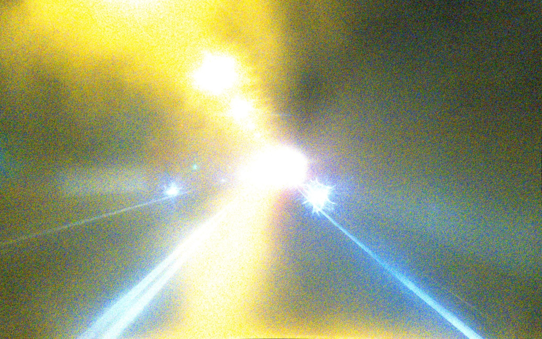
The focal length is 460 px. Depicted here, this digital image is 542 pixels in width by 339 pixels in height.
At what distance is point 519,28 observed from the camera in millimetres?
6443

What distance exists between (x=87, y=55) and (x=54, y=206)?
546 cm

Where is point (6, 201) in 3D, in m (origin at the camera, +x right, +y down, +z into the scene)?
(-9.33, 1.14, 15.84)

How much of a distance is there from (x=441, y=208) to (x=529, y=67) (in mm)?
3895

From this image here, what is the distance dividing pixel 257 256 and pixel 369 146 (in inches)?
400

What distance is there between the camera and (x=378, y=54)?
12989 millimetres

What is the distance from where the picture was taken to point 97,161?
24.1m

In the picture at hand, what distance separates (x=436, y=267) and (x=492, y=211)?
5.20ft

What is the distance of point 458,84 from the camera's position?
8.67 m

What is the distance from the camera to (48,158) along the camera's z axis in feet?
62.2

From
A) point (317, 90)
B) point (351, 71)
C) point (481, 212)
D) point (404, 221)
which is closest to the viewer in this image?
point (481, 212)

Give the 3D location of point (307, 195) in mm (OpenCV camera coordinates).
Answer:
(1791, 1554, 25565)

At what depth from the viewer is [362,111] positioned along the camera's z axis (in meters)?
17.6

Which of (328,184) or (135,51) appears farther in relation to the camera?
(328,184)

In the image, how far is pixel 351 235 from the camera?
1066 centimetres

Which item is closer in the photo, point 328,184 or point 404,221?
point 404,221

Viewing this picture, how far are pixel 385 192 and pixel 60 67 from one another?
12.0 meters

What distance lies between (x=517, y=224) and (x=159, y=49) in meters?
11.4

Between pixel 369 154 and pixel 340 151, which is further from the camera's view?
pixel 340 151

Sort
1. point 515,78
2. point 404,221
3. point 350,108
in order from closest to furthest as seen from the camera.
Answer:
point 515,78 → point 404,221 → point 350,108

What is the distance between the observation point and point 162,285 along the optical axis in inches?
241

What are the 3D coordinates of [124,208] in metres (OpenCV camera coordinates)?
(-5.39, 1.41, 16.26)

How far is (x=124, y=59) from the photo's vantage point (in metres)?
15.2
